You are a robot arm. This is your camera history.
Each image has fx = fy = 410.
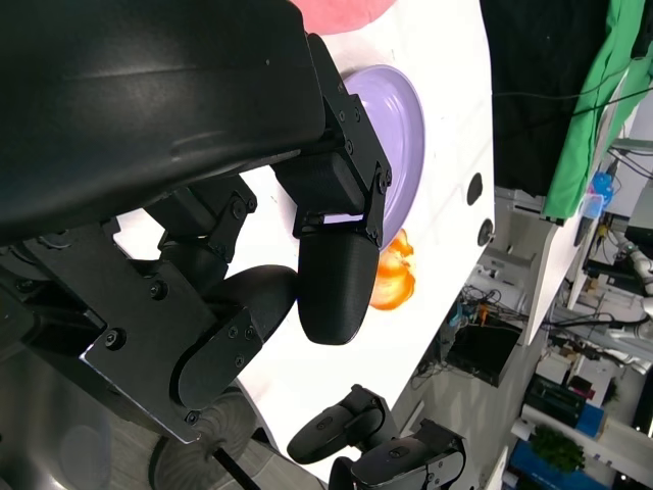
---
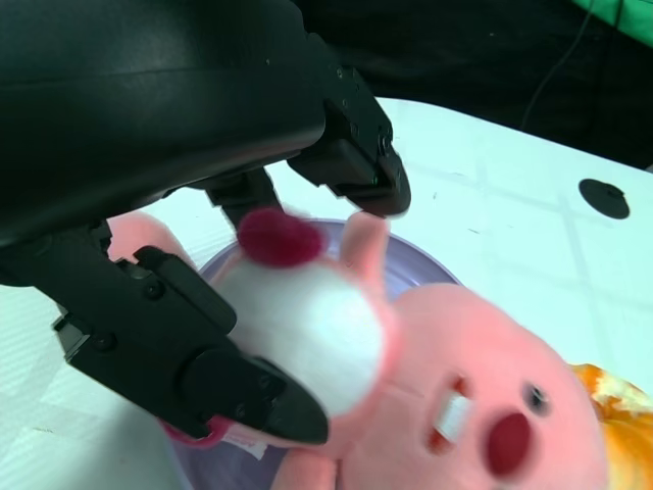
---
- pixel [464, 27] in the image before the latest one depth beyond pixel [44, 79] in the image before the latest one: 46.6 centimetres
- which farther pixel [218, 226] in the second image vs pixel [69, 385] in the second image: pixel [218, 226] in the second image
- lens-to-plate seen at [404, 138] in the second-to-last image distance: 46.3 centimetres
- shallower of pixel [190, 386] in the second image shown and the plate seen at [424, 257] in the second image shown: pixel [190, 386] in the second image shown
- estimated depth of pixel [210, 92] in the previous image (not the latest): 6.6 centimetres
